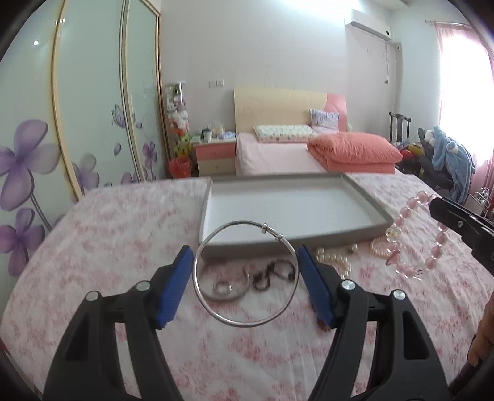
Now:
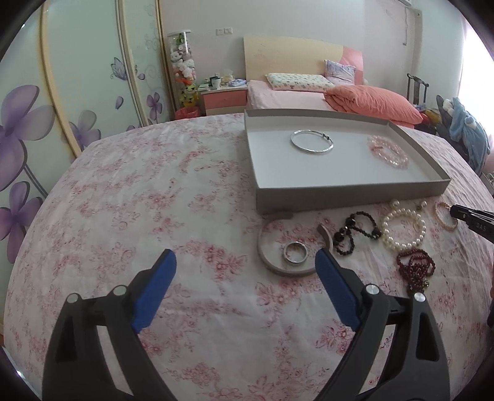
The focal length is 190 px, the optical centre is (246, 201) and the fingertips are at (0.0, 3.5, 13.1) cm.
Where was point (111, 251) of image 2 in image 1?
[106, 275]
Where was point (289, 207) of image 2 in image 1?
[225, 257]
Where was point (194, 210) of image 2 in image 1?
[163, 254]
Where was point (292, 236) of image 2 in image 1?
[224, 276]
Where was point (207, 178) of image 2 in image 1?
[175, 233]
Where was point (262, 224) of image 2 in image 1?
[204, 267]
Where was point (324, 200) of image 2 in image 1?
[253, 251]
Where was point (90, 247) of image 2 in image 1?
[90, 272]
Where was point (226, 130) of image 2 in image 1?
[197, 193]
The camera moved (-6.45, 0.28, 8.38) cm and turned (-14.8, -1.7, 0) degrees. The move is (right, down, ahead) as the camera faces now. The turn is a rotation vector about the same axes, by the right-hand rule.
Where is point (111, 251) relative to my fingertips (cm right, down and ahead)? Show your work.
In image 1: (106, 275)
Lens distortion: too large to triangulate
Estimated depth ≈ 16.0 cm
Right of the camera ≈ -14.4 cm
Down from the camera ≈ 5.3 cm
From the fingertips = (right, down, depth) − fingertips = (-14.4, 5.3, 16.0) − (0.0, 3.5, 13.1) = (-14.4, 1.8, 2.9) cm
Between the fingers? no
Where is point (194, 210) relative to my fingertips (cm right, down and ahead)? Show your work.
In image 1: (163, 254)
Lens distortion: too large to triangulate
Estimated depth ≈ 19.6 cm
Right of the camera = (x − centre x) × depth / focal length = (194 − 246) × 19.6 / 190 = -5.4 cm
Down from the camera = (y − centre y) × depth / focal length = (210 − 201) × 19.6 / 190 = 0.9 cm
From the fingertips = (right, down, depth) − fingertips = (-5.4, 0.9, 19.6) − (0.0, 3.5, 13.1) = (-5.4, -2.6, 6.5) cm
Between the fingers? no
